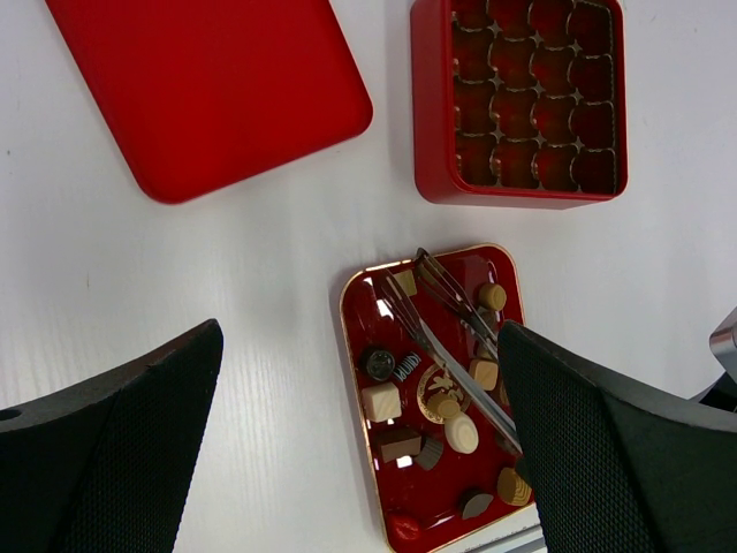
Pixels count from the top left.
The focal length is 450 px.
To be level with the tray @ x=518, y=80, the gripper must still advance 28 cm.
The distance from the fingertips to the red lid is 26 cm.
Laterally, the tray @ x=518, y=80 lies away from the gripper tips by 13 cm right.
